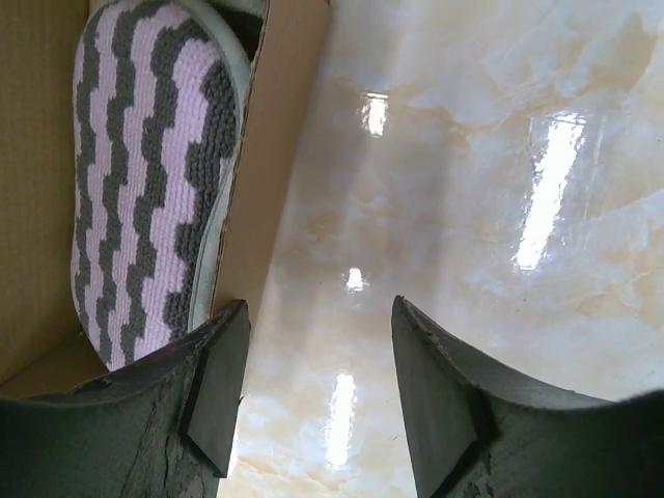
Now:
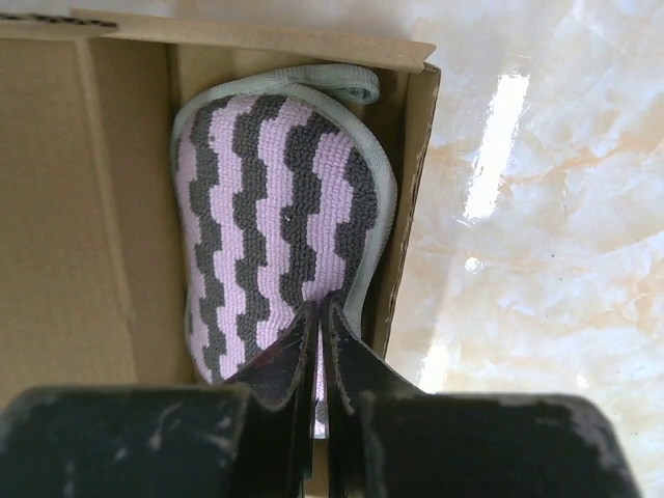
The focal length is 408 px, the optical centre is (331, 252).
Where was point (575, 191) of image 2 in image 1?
[542, 141]
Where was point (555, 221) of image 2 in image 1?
[522, 178]
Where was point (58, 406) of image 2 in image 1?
on the gripper
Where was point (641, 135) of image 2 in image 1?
[615, 69]
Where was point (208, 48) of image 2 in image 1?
out of view
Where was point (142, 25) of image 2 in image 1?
out of view
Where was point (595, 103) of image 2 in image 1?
[554, 33]
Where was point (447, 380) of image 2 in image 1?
hidden
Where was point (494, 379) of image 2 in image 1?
hidden
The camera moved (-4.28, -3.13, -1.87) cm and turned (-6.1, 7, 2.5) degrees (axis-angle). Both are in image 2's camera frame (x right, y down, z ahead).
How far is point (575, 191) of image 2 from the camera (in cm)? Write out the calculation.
Same point in image 1: (542, 141)
Lens distortion: small
With the camera's turn undone = (542, 141) rotated by (6.1, -7, -2.5) degrees = (483, 92)
Shift in y = 92 - 191 = -99 px
Pixels from centre = 92 - 252 = -160 px
Depth = (focal length * move down - pixels from centre * move ahead) / shift = (408 * (-3.13) - (-160) * (-1.87)) / (-99) = (-1277.04 - 299.2) / (-99) = -1576.24 / (-99) = 15.9 cm
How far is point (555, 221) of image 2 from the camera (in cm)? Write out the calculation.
Same point in image 1: (522, 178)
Lens distortion: small
With the camera's turn undone = (522, 178) rotated by (6.1, -7, -2.5) degrees = (464, 130)
Shift in x = 464 - 555 = -91 px
Pixels from centre = 464 - 331 = 133 px
Depth = (focal length * move right - pixels from centre * move ahead) / shift = (408 * (-4.28) - 133 * (-1.87)) / (-91) = (-1746.24 - (-248.71)) / (-91) = -1497.53 / (-91) = 16.5 cm
